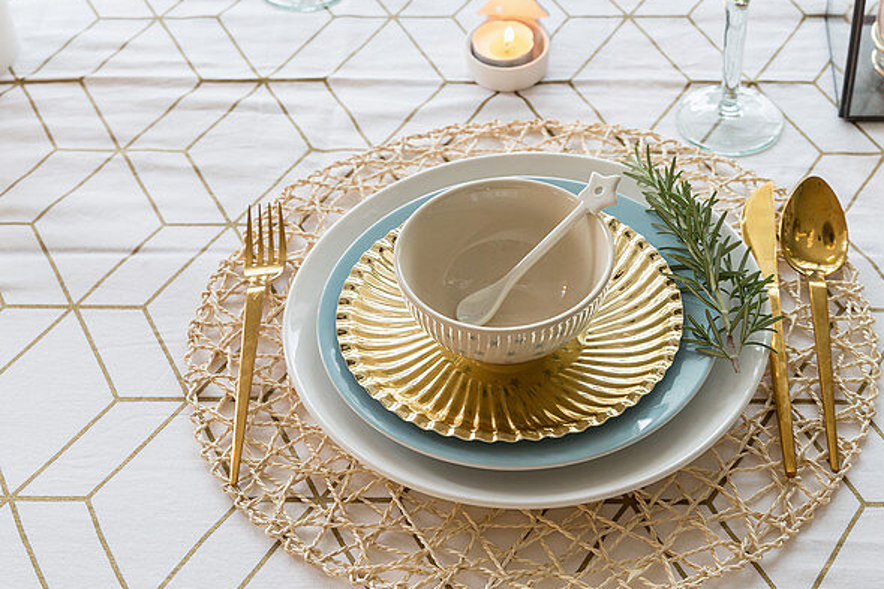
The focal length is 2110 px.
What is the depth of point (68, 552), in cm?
107.9
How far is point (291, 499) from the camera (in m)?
1.09
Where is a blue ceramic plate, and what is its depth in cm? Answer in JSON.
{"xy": [519, 451], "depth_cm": 108.0}
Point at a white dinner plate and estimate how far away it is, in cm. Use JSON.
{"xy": [490, 480], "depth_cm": 108.0}
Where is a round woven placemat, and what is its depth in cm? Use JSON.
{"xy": [547, 540], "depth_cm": 107.5}
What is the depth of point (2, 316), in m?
1.20
